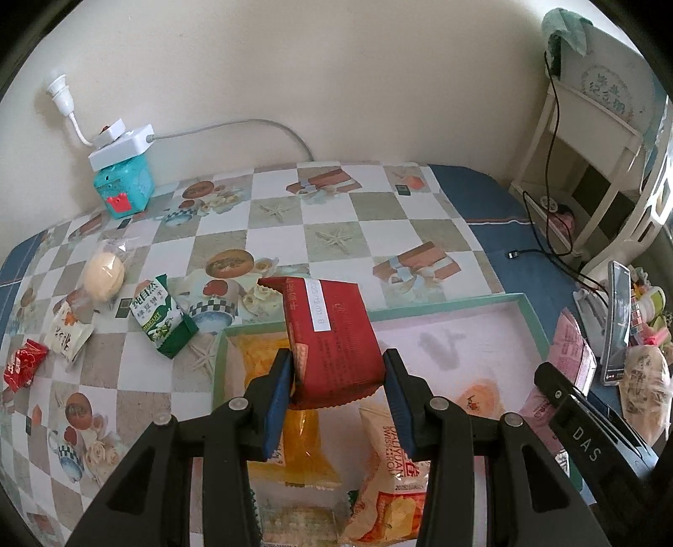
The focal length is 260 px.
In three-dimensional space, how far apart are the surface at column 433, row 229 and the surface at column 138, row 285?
361 millimeters
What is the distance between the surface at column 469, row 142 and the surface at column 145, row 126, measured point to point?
551 millimeters
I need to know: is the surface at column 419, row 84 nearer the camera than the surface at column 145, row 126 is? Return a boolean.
false
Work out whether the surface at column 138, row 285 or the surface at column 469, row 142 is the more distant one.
the surface at column 469, row 142
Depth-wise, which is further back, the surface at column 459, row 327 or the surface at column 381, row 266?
the surface at column 381, row 266
